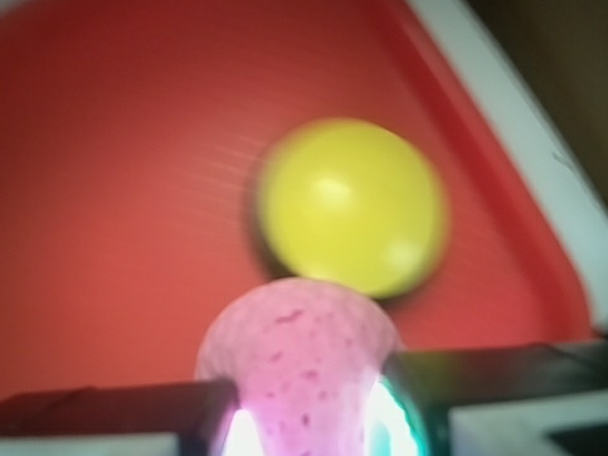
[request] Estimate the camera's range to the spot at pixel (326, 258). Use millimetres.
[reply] Around 158 mm
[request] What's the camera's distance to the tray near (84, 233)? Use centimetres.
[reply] Around 19.4 cm
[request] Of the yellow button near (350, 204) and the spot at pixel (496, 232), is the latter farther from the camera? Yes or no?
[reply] Yes
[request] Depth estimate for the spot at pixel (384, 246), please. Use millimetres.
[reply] Around 161 mm
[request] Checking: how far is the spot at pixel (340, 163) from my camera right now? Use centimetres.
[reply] Around 16.3 cm
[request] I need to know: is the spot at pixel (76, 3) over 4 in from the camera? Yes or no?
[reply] Yes
